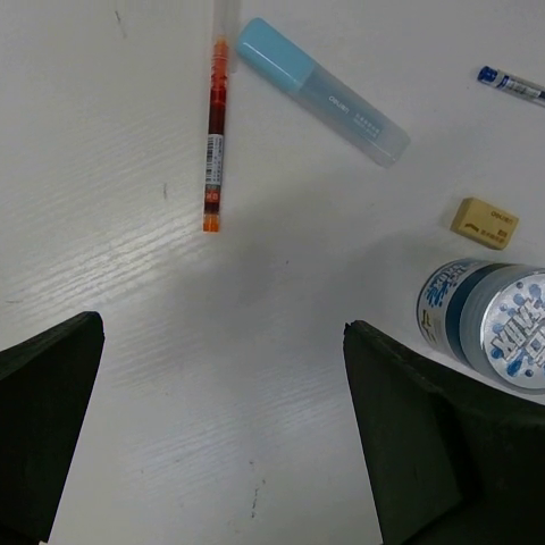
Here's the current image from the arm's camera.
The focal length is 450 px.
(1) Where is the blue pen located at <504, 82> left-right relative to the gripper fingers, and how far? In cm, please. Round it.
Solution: Right: 17 centimetres
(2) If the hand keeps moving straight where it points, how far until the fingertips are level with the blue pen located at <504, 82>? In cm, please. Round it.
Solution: 18 centimetres
